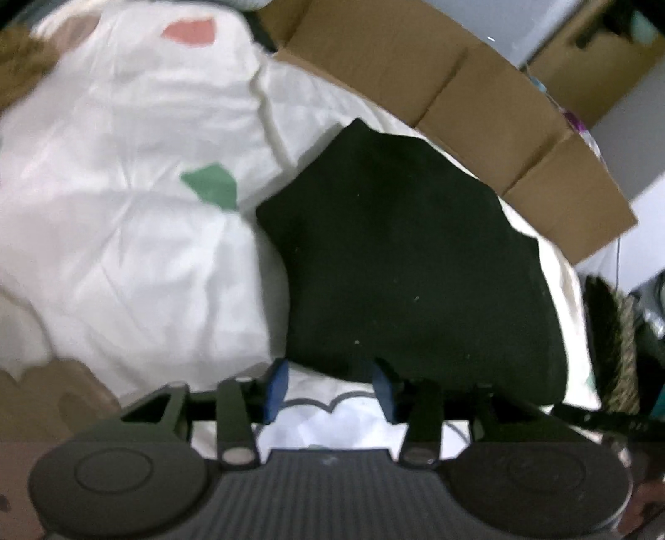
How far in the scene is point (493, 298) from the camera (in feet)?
0.840

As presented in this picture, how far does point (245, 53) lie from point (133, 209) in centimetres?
29.8

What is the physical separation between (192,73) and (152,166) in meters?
0.157

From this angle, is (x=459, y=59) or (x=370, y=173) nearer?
(x=370, y=173)

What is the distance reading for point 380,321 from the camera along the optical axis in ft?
0.650

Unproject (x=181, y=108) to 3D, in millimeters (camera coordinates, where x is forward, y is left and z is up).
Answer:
(222, 137, 171)

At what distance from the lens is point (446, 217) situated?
26.8 centimetres

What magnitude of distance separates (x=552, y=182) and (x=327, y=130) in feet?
1.427

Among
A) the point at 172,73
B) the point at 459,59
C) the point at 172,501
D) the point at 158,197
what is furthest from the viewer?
the point at 459,59

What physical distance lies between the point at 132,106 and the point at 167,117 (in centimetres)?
4.1

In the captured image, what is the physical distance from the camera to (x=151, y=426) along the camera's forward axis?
6.5 centimetres

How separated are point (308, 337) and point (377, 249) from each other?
85 millimetres

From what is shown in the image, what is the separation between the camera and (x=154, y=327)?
0.467 ft

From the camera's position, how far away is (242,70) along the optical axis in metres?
0.291

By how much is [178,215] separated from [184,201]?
1.3 cm

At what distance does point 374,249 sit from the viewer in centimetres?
21.7

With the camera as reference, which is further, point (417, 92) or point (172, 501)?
point (417, 92)

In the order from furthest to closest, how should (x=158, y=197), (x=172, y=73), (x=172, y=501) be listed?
(x=172, y=73)
(x=158, y=197)
(x=172, y=501)

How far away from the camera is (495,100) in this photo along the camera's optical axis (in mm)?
389

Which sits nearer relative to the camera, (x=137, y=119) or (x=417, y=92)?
(x=137, y=119)

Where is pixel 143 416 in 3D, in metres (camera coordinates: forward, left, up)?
(0.075, 0.056, -0.038)

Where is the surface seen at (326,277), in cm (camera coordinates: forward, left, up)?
(19.3, 0.2, 0.9)

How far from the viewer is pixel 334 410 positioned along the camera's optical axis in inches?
6.60
